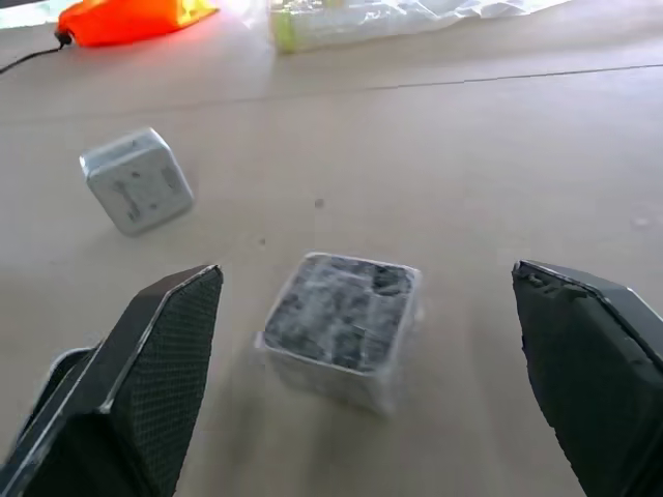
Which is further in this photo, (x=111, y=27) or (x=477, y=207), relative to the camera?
(x=111, y=27)

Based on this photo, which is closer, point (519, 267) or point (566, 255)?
point (519, 267)

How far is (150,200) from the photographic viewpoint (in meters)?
0.207

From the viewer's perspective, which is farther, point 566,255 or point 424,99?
point 424,99

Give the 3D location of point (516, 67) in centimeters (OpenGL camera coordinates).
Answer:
(12.6, 11.8, -27.0)

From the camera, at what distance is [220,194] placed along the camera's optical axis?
0.219m

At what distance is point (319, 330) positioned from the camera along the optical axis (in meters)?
0.120

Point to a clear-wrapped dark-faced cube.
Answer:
(342, 322)

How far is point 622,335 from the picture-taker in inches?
2.49

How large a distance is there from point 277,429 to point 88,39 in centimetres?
53.0

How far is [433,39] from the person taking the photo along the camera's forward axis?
330 mm

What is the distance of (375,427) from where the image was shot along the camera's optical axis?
11.7 centimetres

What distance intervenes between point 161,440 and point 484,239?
134 millimetres

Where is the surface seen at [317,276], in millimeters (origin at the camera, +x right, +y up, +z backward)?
(-3, -10, -136)

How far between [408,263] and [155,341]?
0.110 metres

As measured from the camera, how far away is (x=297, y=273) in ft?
0.454

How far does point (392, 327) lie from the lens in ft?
0.383
